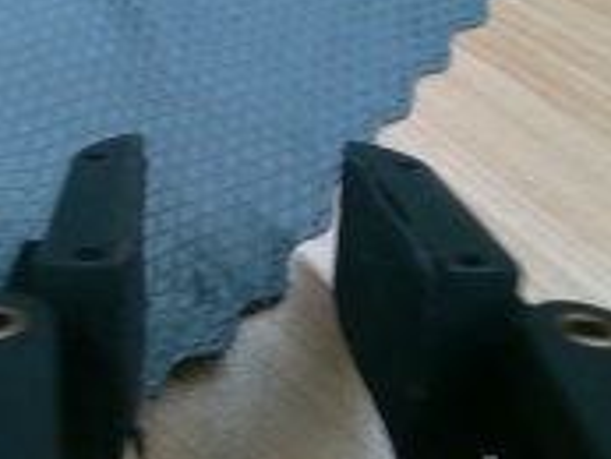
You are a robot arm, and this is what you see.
Input: Distance of the surface at 535,428 from the lens (cm)? Reply in plain English.
Output: The distance between the lens and the surface at 535,428 is 7.0 cm.
Input: Depth of the surface at 19,26 from the viewer (cm)? Reply in plain English.
Output: The depth of the surface at 19,26 is 12.5 cm.
Input: Say how far the surface at 535,428 is from the surface at 365,361. I need it in cm. Reply in plain English.
Output: The distance separating the surface at 535,428 and the surface at 365,361 is roughly 2.5 cm.
Input: How far from the camera would you say the surface at 436,280 is (cm)? Reply in plain English.
Output: The distance from the camera to the surface at 436,280 is 7.5 cm.
Input: What's the depth of the surface at 93,443 in this frame (cm)? Reply in plain English.
Output: In this image, the depth of the surface at 93,443 is roughly 7.4 cm.
Input: Depth estimate for the surface at 365,361, please. I need it in cm. Reply in plain English.
Output: The camera's distance to the surface at 365,361 comes out to 9.1 cm.
Input: What depth would a depth sensor at the camera report for the surface at 114,192 (cm)? Reply in plain English.
Output: The photo places the surface at 114,192 at a depth of 8.2 cm.
